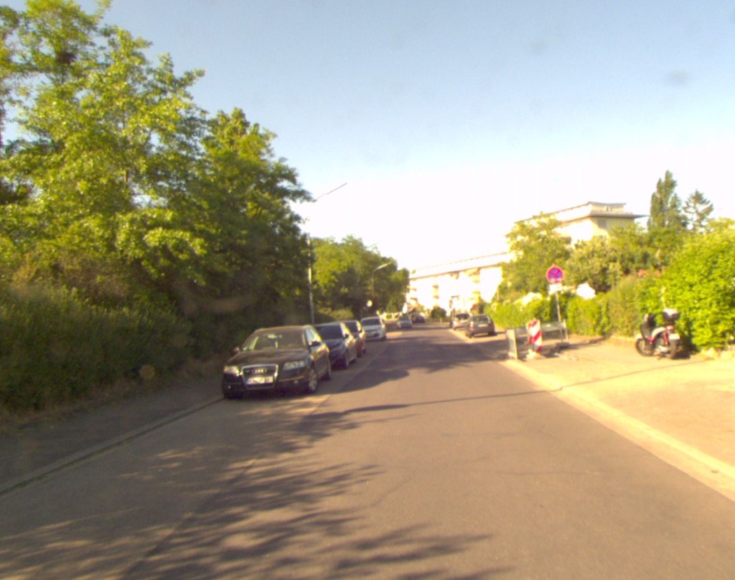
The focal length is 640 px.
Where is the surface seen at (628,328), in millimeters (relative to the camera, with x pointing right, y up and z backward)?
(8867, -1311, -20822)

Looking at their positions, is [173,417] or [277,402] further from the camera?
[277,402]

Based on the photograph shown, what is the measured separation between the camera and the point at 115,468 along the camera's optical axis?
8.08 metres

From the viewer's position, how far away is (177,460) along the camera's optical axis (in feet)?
26.6

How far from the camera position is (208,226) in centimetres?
1960

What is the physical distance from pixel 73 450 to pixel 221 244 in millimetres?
8773

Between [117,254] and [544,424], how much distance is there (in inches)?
441

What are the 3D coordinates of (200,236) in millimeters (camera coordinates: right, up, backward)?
(-4401, 1391, -17625)

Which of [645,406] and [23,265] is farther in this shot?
[23,265]

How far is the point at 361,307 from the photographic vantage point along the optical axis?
62966mm

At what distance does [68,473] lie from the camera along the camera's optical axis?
7861 millimetres

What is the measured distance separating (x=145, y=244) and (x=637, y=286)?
1374 cm

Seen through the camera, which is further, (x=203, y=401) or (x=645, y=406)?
(x=203, y=401)

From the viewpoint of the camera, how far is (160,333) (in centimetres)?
1557

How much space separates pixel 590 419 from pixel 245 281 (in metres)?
14.5

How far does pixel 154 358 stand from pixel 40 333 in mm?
4321

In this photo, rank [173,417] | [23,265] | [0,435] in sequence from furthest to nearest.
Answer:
1. [23,265]
2. [173,417]
3. [0,435]

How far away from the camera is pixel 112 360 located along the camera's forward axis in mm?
13157

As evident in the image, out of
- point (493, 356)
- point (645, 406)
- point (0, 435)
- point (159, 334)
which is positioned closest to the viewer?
point (645, 406)

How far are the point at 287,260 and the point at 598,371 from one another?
1476 centimetres

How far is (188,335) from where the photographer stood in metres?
16.9

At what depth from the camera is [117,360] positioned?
43.6 ft

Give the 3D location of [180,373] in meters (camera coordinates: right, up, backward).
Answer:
(-4.71, -2.18, -16.70)
